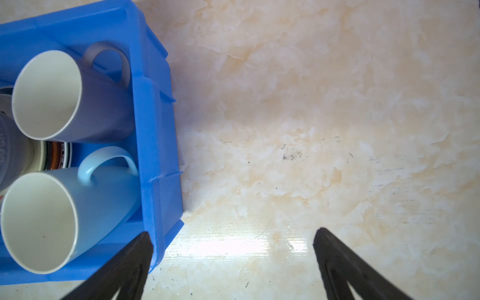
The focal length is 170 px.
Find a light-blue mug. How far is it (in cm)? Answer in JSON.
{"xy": [64, 207], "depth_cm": 18.3}
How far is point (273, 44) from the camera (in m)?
0.243
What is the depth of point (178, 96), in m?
0.253
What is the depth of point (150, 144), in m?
0.154
